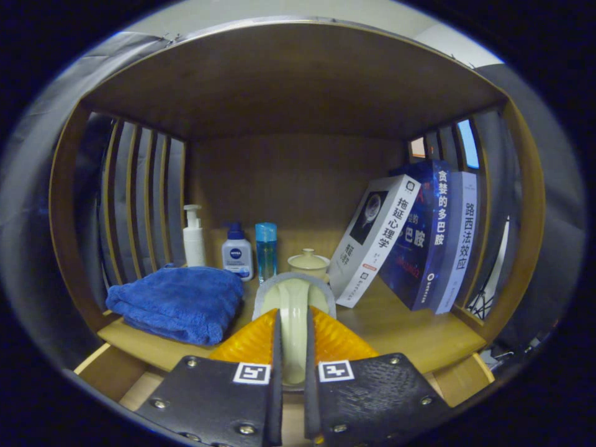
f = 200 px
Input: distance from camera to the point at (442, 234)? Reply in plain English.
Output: The distance between the lens and the point at (442, 234) is 23.8 centimetres.
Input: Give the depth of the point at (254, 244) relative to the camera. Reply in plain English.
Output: Relative to the camera, the point at (254, 244) sits at a depth of 43.8 centimetres.
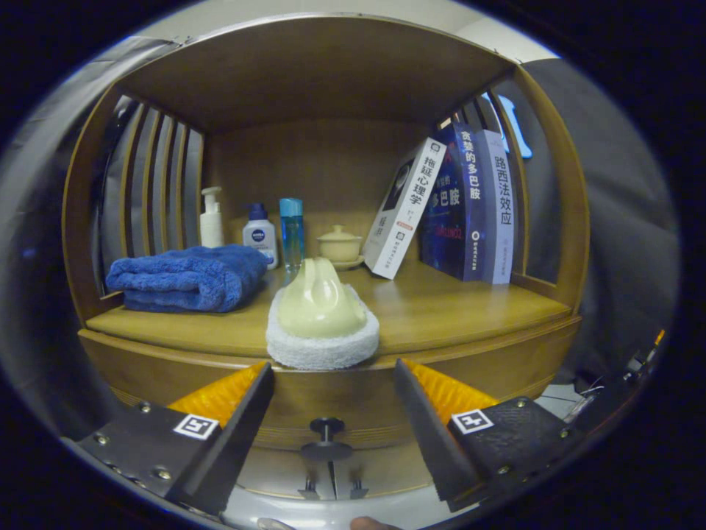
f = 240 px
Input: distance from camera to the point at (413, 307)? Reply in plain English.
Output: The distance between the lens and the point at (413, 307) is 22.6 centimetres.
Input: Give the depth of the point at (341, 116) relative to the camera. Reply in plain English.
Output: Relative to the camera, the point at (341, 116) sits at a depth of 42.5 centimetres.
